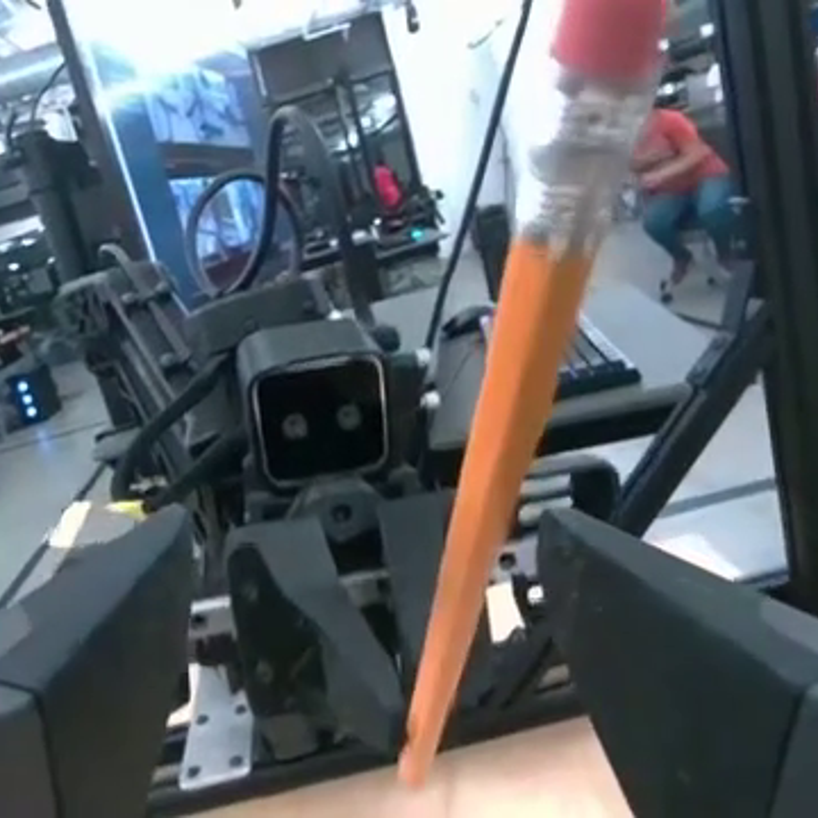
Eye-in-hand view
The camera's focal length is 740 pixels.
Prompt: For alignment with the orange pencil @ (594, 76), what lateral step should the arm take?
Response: 1.5 cm right.

